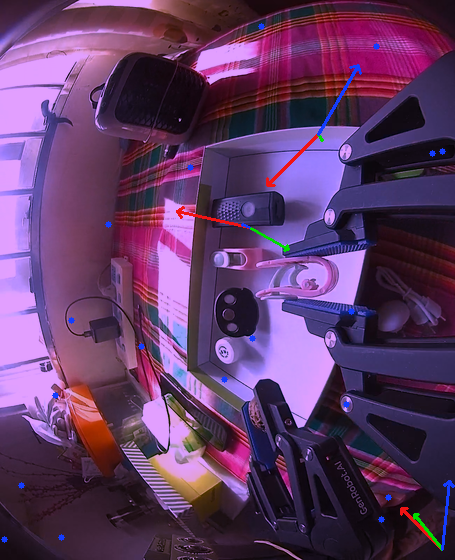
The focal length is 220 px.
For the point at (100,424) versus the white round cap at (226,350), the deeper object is the point at (100,424).
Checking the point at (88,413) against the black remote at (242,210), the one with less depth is the black remote at (242,210).
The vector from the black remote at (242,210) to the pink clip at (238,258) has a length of 4.1cm.
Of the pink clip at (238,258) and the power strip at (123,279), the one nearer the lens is the pink clip.
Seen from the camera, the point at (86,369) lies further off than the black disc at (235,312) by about 26.7cm.
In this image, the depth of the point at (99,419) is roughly 34.8cm.
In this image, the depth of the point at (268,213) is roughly 15.4cm.
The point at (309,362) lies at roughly 16.9cm from the camera.
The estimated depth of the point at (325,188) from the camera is 14.3cm.
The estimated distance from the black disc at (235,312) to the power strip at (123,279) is 28.5cm.
